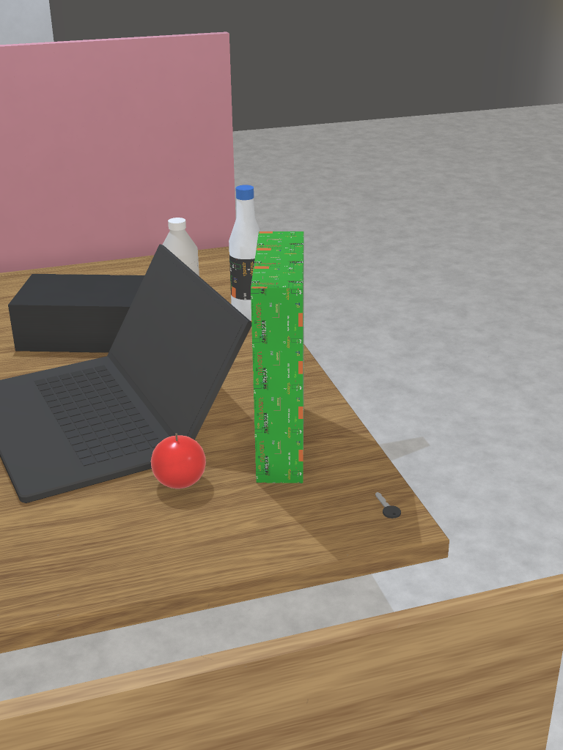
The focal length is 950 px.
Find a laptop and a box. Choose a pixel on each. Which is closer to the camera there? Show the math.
Laptop: at (123, 388), depth ≈ 142.6 cm
Box: at (278, 356), depth ≈ 113.5 cm
Comparison: 113.5 < 142.6
Answer: box
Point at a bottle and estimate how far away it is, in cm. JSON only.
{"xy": [243, 250], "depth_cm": 160.1}
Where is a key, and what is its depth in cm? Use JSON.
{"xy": [388, 508], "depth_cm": 116.7}
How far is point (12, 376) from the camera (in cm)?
148.8
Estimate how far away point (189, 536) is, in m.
1.128
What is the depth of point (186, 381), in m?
1.306
